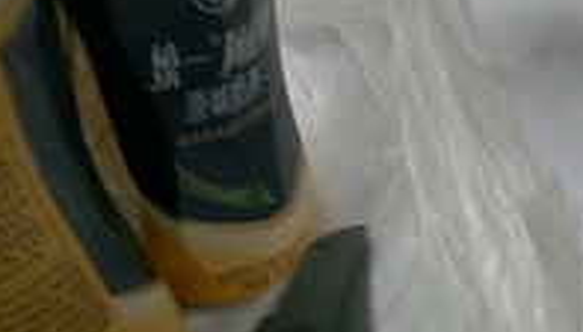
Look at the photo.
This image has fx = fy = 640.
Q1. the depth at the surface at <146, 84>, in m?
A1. 0.152 m

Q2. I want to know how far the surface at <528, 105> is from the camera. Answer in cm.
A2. 26.7 cm

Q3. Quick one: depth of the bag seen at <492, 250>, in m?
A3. 0.209 m

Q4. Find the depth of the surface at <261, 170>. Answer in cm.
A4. 17.7 cm

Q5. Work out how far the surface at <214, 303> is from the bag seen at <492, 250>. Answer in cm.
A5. 9.2 cm

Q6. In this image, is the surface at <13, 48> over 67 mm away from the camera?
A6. yes

